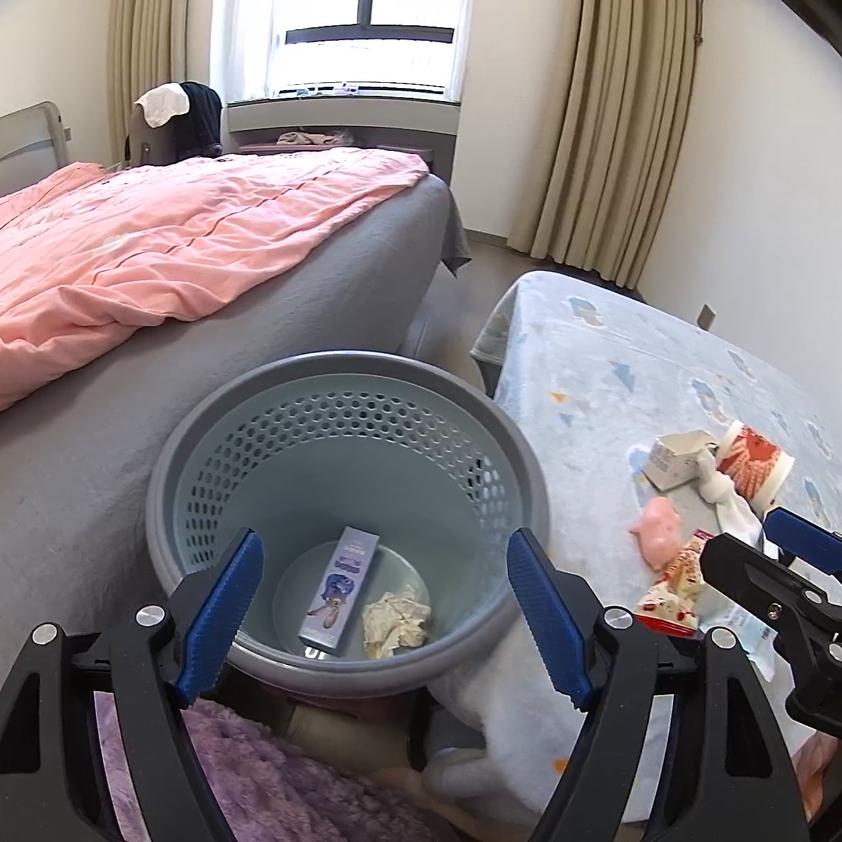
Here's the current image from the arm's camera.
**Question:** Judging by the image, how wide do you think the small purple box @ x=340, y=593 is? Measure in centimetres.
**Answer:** Approximately 5 cm.

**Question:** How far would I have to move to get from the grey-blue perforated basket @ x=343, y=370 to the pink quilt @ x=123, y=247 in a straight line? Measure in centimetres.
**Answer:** Approximately 31 cm.

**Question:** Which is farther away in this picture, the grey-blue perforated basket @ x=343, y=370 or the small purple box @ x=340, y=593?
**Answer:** The small purple box.

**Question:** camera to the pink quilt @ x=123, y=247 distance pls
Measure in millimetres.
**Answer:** Approximately 343 mm.

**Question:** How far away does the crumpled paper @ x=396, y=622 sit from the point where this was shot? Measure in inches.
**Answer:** Approximately 15 in.

